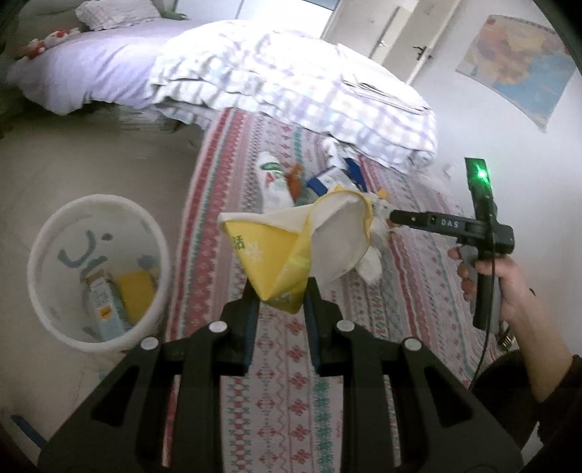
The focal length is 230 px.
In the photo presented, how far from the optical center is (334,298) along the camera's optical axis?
250 millimetres

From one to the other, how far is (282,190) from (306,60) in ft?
1.169

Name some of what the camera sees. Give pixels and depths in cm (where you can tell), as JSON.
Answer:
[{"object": "patterned bedspread", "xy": [327, 383], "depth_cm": 18.8}, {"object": "white trash bin", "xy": [94, 268], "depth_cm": 26.2}, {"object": "lilac sheet", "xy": [88, 66]}]

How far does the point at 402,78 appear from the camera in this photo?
1639mm

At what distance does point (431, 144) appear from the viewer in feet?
1.313

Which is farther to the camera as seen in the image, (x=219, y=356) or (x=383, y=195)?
(x=383, y=195)

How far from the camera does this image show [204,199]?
25.6 cm

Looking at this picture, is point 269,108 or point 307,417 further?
point 269,108

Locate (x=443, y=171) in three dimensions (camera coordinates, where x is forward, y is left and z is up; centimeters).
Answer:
(108.9, -92.2, 37.8)

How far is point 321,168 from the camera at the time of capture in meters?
0.391

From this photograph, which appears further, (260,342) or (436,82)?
(436,82)

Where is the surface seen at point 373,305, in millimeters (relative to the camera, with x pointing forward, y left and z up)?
(265, -105, -88)

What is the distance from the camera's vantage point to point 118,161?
0.574 m

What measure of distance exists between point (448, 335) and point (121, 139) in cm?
110.5

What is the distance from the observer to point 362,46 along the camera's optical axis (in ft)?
8.321

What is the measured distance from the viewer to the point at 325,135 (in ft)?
1.383

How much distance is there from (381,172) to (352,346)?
49.8cm

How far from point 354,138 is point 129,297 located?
0.490 meters
